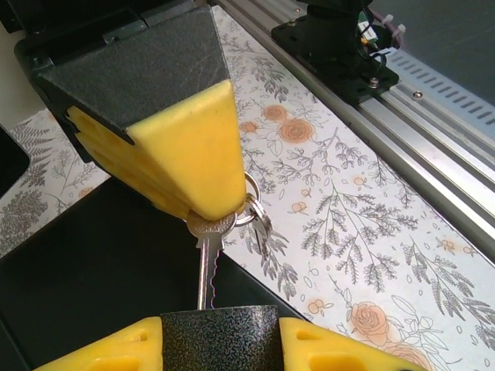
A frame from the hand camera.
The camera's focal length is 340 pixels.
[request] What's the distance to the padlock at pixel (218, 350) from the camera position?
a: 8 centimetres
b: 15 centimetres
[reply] a
